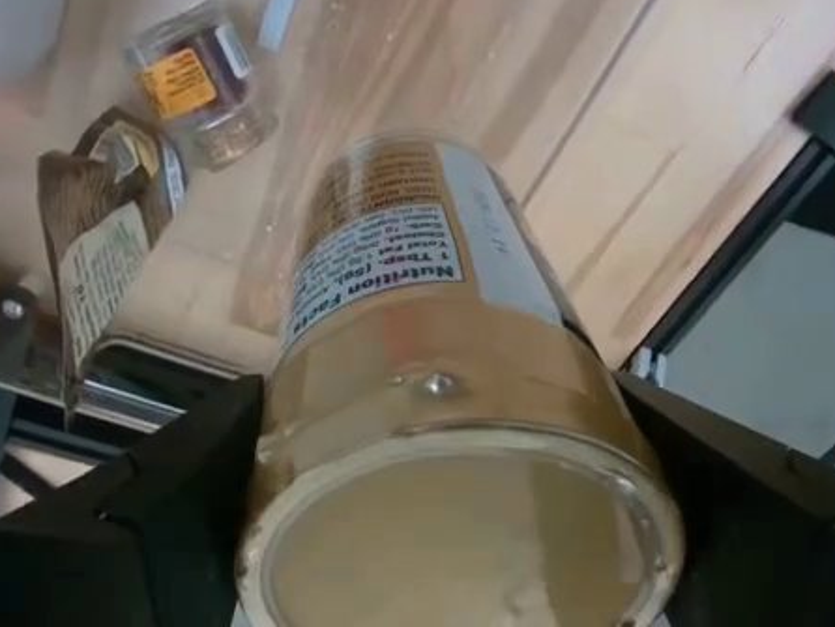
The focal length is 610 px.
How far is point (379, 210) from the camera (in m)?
0.108
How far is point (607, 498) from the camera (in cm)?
7.1
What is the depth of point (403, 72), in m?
0.254
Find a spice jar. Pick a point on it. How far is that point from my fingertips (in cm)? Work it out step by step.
Where the fingertips would meet: at (444, 402), depth ≈ 11.0 cm
Spice jar: at (186, 55), depth ≈ 20.7 cm
Forward = object depth - fingertip depth = 20.7 - 11.0 = 9.7 cm
Right of the fingertips ≈ -7.9 cm
Down from the fingertips ≈ -10.2 cm
Distance = √(forward² + right² + down²) = √(9.7² + (-7.9)² + (-10.2)²) = 16.1 cm
